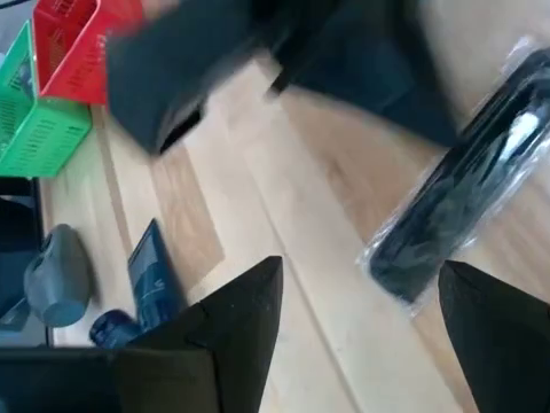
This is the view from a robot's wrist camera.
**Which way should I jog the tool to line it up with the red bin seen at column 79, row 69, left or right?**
left

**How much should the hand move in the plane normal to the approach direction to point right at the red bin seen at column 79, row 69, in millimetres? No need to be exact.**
235 to the left, 55 up

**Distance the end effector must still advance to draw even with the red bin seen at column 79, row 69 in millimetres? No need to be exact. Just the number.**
262

